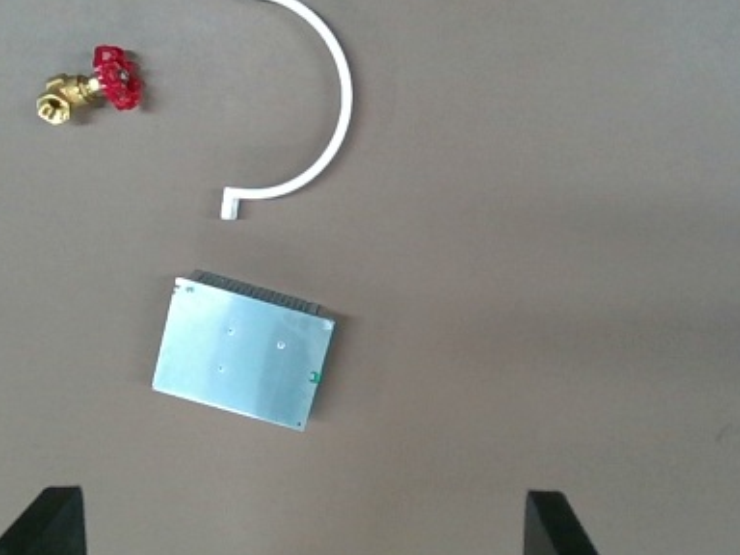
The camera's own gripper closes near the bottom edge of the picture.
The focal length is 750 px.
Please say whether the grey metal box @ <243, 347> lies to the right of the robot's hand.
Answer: No.
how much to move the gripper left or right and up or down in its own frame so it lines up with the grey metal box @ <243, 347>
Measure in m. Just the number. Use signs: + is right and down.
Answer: [-0.076, 0.055]
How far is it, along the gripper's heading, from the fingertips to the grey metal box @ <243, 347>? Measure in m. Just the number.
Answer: 0.430
